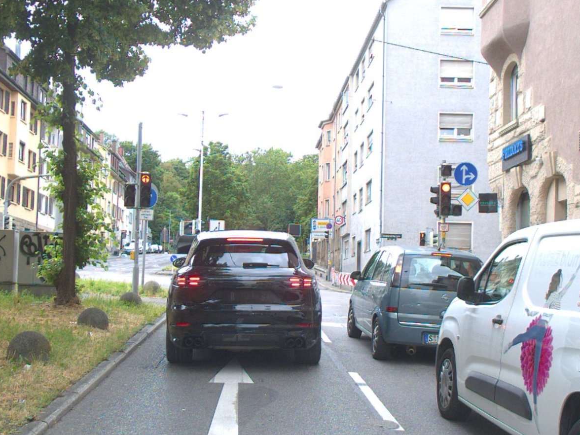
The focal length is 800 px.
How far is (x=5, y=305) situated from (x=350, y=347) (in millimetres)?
6135

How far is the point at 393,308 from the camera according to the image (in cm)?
1094

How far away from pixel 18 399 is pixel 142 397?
4.57 ft

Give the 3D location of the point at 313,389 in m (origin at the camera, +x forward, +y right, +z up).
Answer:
(8.54, 0.25, -1.76)

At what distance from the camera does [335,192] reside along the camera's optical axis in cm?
6536

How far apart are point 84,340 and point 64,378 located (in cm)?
296

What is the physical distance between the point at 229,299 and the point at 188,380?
1049 mm

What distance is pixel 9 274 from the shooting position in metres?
16.7

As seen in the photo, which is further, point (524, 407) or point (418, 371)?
point (418, 371)

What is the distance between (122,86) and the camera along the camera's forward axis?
52.6 feet

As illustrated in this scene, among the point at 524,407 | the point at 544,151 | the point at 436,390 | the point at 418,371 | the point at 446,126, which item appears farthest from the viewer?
the point at 446,126

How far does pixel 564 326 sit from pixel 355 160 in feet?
162

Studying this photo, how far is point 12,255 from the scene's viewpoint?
54.8 ft

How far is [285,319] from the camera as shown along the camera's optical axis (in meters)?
9.45

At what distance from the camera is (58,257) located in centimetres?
1465

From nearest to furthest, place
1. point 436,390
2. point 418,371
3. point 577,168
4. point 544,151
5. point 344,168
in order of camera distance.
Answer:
1. point 436,390
2. point 418,371
3. point 577,168
4. point 544,151
5. point 344,168

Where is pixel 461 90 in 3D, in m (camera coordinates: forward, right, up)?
(41.78, 8.90, 6.26)

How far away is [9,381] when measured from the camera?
732cm

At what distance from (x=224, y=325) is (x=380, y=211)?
108 feet

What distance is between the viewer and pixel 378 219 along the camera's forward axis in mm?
43234

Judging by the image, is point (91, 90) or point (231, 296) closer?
point (231, 296)

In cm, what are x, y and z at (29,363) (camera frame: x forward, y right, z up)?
(845, -281, -150)

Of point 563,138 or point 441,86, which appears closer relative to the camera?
point 563,138
